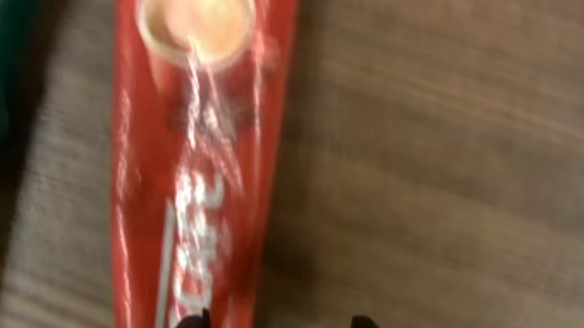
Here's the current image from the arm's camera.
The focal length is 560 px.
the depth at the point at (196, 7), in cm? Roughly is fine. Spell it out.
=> nine centimetres
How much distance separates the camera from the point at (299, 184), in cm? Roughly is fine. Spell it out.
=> ten centimetres
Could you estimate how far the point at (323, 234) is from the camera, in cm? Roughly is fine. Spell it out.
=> eleven centimetres
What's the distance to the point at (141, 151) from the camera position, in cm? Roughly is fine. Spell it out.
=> ten centimetres
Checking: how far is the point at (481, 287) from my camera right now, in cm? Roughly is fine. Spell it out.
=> eleven centimetres
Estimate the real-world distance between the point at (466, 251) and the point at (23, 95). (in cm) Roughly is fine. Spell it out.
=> nine centimetres
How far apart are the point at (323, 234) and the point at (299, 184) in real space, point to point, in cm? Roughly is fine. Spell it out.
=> one centimetre
